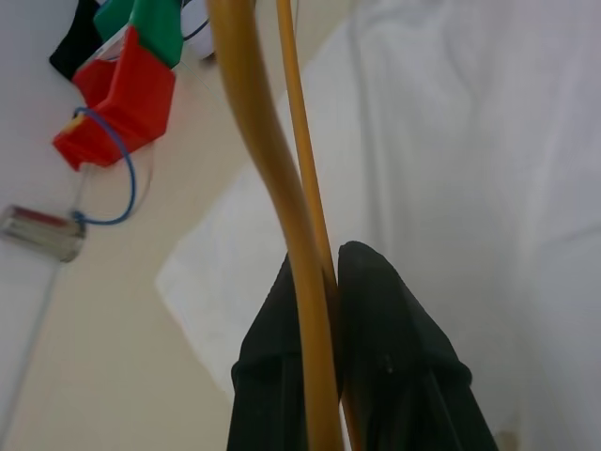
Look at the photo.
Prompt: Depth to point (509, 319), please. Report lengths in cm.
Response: About 14.7 cm.

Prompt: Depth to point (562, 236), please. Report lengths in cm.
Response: About 14.5 cm.

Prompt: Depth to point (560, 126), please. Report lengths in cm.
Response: About 16.2 cm.

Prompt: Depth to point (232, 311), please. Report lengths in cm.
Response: About 25.7 cm.

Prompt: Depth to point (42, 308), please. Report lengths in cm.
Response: About 46.8 cm.

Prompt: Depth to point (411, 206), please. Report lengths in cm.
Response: About 19.7 cm.

